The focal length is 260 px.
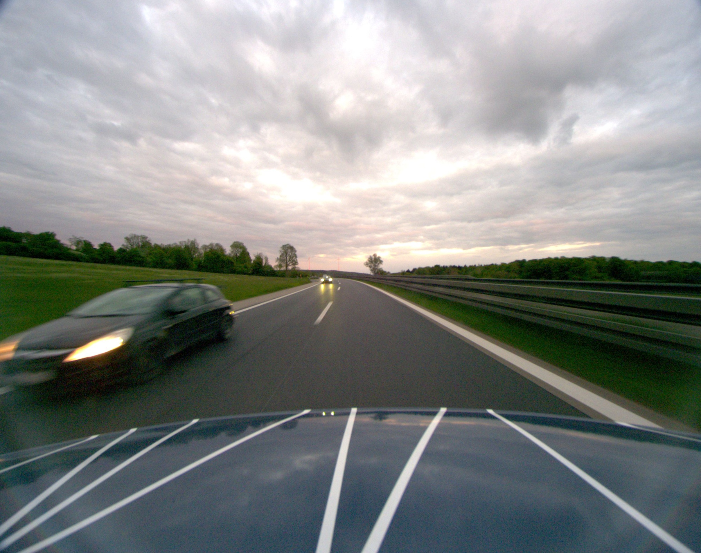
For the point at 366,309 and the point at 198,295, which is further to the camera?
the point at 366,309

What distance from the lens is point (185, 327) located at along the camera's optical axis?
4958mm

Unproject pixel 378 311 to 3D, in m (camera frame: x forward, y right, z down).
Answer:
(11.31, 1.23, 1.52)

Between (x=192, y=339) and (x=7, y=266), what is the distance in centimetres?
5961

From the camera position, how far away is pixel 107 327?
418 centimetres

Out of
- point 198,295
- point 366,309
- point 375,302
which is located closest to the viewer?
point 198,295

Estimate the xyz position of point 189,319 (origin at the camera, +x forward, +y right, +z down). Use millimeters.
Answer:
(4922, -2960, 787)

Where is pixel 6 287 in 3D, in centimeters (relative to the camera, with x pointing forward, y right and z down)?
(2106, -2669, 88)

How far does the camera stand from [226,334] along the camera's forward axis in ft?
21.8

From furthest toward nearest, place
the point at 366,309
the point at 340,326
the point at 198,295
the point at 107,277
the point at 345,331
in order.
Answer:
1. the point at 107,277
2. the point at 366,309
3. the point at 340,326
4. the point at 345,331
5. the point at 198,295

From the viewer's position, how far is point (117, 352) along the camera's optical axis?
12.6ft

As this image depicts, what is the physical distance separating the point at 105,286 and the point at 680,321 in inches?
1419

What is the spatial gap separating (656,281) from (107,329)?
23.5 meters

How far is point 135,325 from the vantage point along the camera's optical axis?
4.26 m

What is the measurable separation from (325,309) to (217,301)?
6307mm

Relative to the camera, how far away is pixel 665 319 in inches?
124

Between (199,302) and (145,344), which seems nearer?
(145,344)

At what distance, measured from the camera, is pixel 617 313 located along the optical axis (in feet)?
12.4

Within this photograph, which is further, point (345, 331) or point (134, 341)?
point (345, 331)

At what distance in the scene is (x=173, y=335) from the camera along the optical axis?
15.1ft

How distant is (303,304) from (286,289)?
671 inches

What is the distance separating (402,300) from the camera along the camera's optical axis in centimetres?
1540

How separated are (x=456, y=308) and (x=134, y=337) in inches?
376
